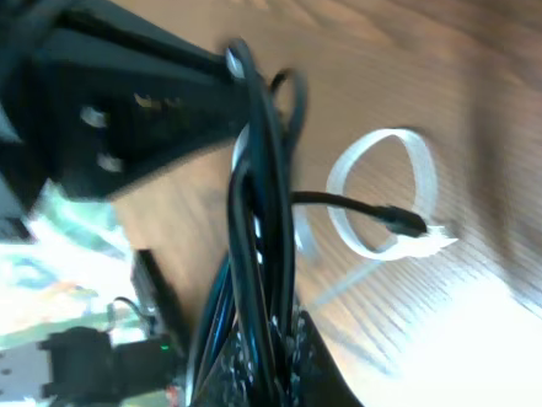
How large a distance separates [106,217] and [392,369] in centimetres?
89.0

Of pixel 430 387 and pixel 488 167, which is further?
pixel 430 387

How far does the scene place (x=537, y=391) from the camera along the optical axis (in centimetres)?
18.8

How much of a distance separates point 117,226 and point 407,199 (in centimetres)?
90.7

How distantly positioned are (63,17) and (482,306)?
0.765 ft

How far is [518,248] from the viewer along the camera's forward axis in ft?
0.647

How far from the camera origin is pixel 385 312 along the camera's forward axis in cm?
26.2

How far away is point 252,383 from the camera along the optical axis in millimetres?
69

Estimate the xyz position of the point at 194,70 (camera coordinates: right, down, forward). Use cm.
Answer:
(-2.9, -5.0, 15.0)

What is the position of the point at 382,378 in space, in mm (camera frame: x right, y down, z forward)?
(73, 115, 261)

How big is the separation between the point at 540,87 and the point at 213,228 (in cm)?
34.3

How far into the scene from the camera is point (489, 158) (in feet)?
0.689

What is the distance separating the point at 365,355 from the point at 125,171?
206 millimetres

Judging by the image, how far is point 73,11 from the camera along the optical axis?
0.144 meters

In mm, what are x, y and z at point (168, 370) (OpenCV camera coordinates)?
(-119, 195, 460)

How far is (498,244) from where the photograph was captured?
20.5 centimetres

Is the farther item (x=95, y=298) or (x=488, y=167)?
(x=95, y=298)

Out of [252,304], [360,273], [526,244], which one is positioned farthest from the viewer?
[360,273]

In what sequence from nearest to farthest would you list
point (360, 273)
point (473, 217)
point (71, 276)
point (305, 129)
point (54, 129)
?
point (54, 129) < point (473, 217) < point (360, 273) < point (305, 129) < point (71, 276)

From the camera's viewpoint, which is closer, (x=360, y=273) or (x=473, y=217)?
(x=473, y=217)

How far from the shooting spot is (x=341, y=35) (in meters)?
0.301

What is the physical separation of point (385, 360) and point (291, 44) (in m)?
0.263

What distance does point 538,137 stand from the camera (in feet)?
0.628
